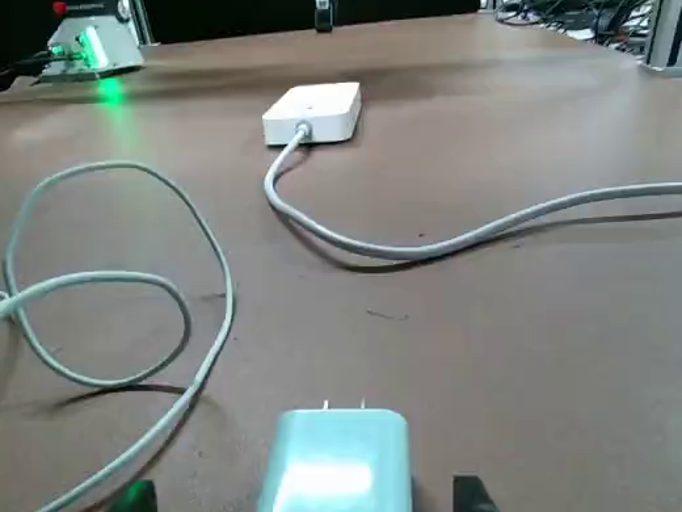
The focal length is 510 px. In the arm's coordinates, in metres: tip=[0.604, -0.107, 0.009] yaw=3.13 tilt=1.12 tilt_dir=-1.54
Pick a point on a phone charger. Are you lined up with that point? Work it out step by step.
Phone charger: pixel (336, 494)
Going straight down, the gripper lands at: (309, 483)
Offset right in the picture ≈ 0.010 m
Offset up in the picture ≈ -0.018 m
Picture right, in the arm's axes = (cos(yaw), sin(yaw)) = (cos(3.13), sin(3.13)) = (-1.000, 0.012)
Picture up, in the arm's axes = (-sin(yaw), cos(yaw)) = (-0.012, -1.000)
Move = offset right · picture right + offset up · picture up = 0.010 · (-1.000, 0.012) + (-0.018) · (-0.012, -1.000) = (-0.010, 0.018) m
New position = tip + move = (0.604, -0.107) + (-0.010, 0.018) = (0.594, -0.089) m
Distance to move = √((-0.010)² + 0.018²) = 0.021 m
Lined up (within 0.02 m)? 0.021 ≥ 0.02, so no
